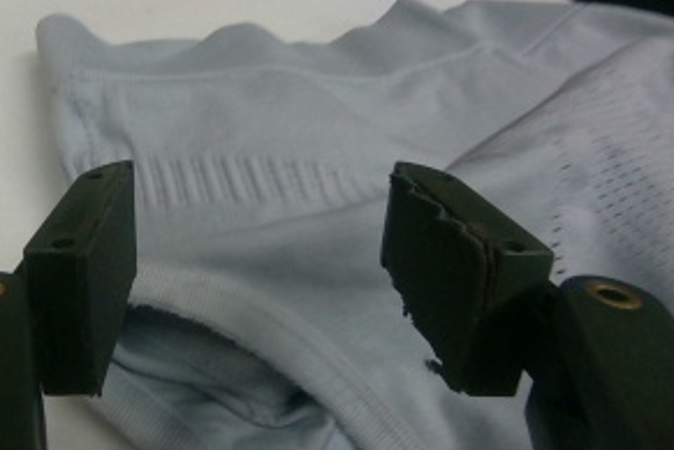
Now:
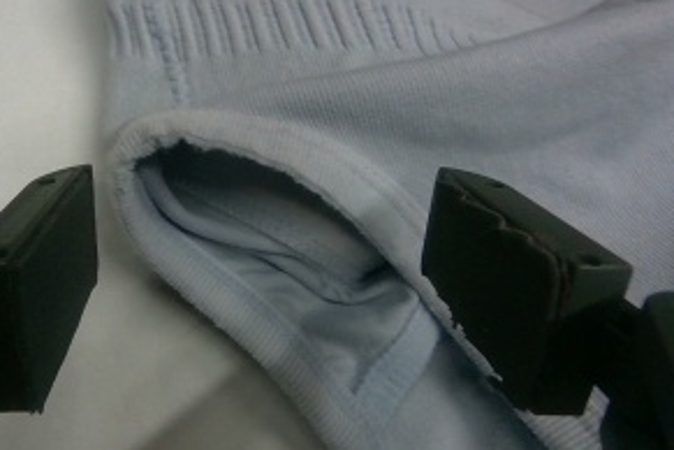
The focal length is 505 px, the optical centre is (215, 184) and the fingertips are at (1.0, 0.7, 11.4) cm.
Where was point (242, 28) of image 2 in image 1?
[174, 183]
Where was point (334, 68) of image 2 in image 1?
[250, 221]
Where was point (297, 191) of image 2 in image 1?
[216, 336]
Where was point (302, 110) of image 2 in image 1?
[220, 262]
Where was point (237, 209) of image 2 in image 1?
[171, 346]
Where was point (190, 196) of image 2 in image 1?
[130, 333]
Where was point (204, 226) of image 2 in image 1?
[141, 363]
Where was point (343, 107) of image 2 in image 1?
[256, 259]
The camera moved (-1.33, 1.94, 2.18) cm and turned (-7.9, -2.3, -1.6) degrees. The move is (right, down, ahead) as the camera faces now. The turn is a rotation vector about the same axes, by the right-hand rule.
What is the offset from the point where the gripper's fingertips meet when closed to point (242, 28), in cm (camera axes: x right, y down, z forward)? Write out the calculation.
Same point in image 1: (174, 183)
Lens distortion: small
Without the rotation = (174, 183) rotated by (7.9, 2.3, 1.6) degrees = (195, 112)
Parallax in y = 112 - 28 = 84 px
Pixels from centre = 112 - 184 = -72 px
Depth = (focal length * move down - pixels from centre * move ahead) / parallax = (505 * 1.94 - (-72) * 2.18) / 84 = (979.7 - (-156.96)) / 84 = 1136.66 / 84 = 13.5 cm
Right of the camera = (x - centre x) * depth / focal length = (242 - 215) * 13.5 / 505 = 0.7 cm
Down from the camera = (y - centre y) * depth / focal length = (28 - 184) * 13.5 / 505 = -4.2 cm
Offset = (right, down, depth) - fingertips = (0.7, -4.2, 13.5) - (1.0, 0.7, 11.4) = (-0.3, -4.9, 2.1) cm
Between the fingers? no
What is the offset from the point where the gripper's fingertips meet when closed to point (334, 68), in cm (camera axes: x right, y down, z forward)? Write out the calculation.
Same point in image 1: (250, 221)
Lens distortion: small
Without the rotation = (250, 221) rotated by (7.9, 2.3, 1.6) degrees = (270, 153)
Parallax in y = 153 - 68 = 85 px
Pixels from centre = 153 - 184 = -31 px
Depth = (focal length * move down - pixels from centre * move ahead) / parallax = (505 * 1.94 - (-31) * 2.18) / 85 = (979.7 - (-67.58)) / 85 = 1047.28 / 85 = 12.3 cm
Right of the camera = (x - centre x) * depth / focal length = (334 - 215) * 12.3 / 505 = 2.9 cm
Down from the camera = (y - centre y) * depth / focal length = (68 - 184) * 12.3 / 505 = -2.8 cm
Offset = (right, down, depth) - fingertips = (2.9, -2.8, 12.3) - (1.0, 0.7, 11.4) = (1.9, -3.5, 0.9) cm
Between the fingers? no
